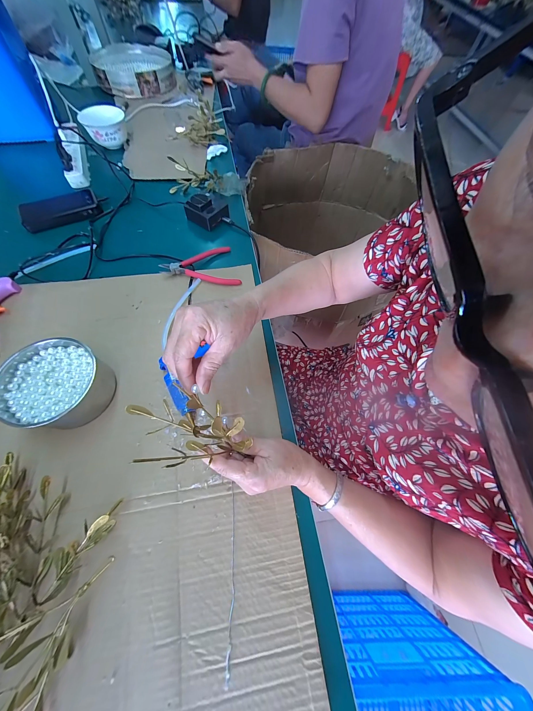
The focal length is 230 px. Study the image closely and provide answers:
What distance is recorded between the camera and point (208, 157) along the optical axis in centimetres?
67.9

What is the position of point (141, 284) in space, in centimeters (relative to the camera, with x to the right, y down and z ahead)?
(-24.5, -14.0, 44.4)

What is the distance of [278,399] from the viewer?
0.37 metres

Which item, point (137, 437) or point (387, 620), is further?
point (387, 620)

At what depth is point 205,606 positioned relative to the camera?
0.26 metres

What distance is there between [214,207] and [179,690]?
0.75 m

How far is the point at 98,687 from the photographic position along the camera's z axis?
0.751ft

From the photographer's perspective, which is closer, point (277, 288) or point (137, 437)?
point (277, 288)

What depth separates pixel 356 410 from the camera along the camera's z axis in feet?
1.17

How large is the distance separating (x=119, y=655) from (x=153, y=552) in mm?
88

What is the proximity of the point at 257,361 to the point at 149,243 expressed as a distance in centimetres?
40.0

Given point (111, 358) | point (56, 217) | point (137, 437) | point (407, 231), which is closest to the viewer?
point (407, 231)

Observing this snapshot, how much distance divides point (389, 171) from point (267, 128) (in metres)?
0.56

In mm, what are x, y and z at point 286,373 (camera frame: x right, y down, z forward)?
(48, 43, 531)

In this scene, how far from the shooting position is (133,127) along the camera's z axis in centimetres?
73.6

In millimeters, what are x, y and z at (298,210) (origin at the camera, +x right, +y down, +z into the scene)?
(138, -623, 976)

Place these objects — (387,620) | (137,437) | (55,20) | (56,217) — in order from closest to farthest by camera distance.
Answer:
(137,437), (56,217), (387,620), (55,20)

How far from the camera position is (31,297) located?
42.5 centimetres

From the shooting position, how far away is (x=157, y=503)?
296mm

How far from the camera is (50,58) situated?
103.9 centimetres

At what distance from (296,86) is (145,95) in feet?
1.96

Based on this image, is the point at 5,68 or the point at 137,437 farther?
the point at 5,68

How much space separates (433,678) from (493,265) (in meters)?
0.98
